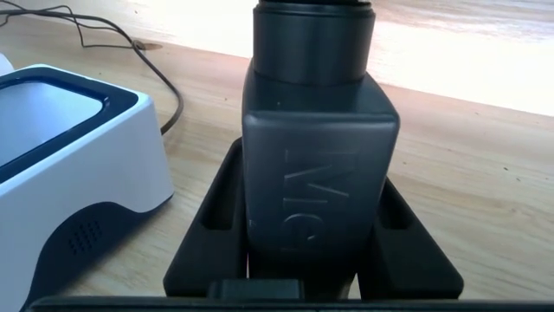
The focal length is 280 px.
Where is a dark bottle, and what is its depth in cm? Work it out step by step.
Pixel: (322, 120)
Opposite edges: (243, 131), (397, 131)
Apparent size = 397 − 243 = 154 px
Actual size ≈ 3.4 cm
Depth = focal length × actual size / apparent size = 280 × 3.4 / 154 = 6.2 cm
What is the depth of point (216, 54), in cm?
45.5
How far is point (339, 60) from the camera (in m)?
0.067
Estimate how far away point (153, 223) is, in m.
0.158
